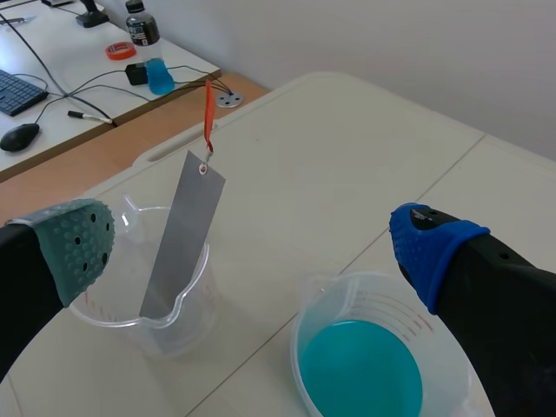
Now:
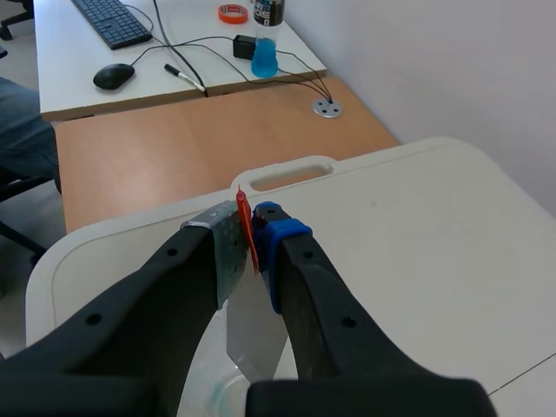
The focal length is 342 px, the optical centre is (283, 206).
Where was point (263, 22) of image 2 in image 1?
[142, 43]
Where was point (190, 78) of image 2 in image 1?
[95, 116]
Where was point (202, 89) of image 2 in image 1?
[109, 121]
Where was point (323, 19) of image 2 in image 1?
[200, 26]
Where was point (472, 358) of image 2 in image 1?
[361, 216]
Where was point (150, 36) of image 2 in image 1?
[46, 93]
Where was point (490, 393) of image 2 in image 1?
[380, 235]
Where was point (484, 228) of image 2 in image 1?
[354, 125]
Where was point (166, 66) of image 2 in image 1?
[69, 113]
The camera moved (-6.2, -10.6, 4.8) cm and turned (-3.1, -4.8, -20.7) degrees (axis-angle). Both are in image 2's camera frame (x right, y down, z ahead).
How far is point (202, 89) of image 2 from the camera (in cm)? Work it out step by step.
Same point in image 1: (109, 121)
Lens distortion: small
Corrected for the turn = (109, 121) rotated by (3.1, 4.8, 20.7) degrees = (183, 54)
Shift in y = 54 - 89 = -35 px
Pixels from centre = 54 - 206 = -152 px
Depth = (focal length · move down - pixels from centre · move ahead) / shift = (342 · (-10.6) - (-152) · 4.8) / (-35) = (-3625.2 - (-729.6)) / (-35) = -2895.6 / (-35) = 82.7 cm
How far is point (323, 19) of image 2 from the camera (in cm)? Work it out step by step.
Same point in image 1: (200, 26)
Lens distortion: small
Corrected for the turn = (200, 26) rotated by (3.1, 4.8, 20.7) degrees = (300, -10)
Shift in y = -10 - 19 = -29 px
Pixels from centre = -10 - 206 = -216 px
Depth = (focal length · move down - pixels from centre · move ahead) / shift = (342 · (-10.6) - (-216) · 4.8) / (-29) = (-3625.2 - (-1036.8)) / (-29) = -2588.4 / (-29) = 89.3 cm
